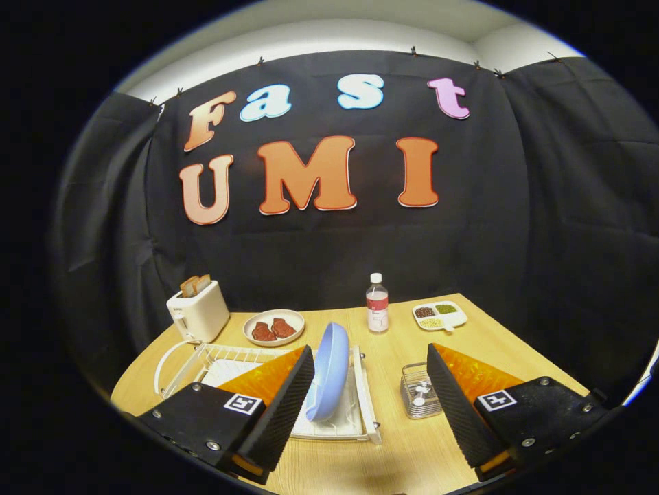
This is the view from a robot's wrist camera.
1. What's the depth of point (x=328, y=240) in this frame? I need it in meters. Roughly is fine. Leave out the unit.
0.79
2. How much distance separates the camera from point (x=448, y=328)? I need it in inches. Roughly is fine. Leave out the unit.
20
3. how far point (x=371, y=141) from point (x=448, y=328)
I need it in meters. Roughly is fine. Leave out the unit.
0.73
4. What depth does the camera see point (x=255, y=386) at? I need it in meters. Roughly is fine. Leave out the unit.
0.08
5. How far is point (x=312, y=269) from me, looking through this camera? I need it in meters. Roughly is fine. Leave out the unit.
0.81
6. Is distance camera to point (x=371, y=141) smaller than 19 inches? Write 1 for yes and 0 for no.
0
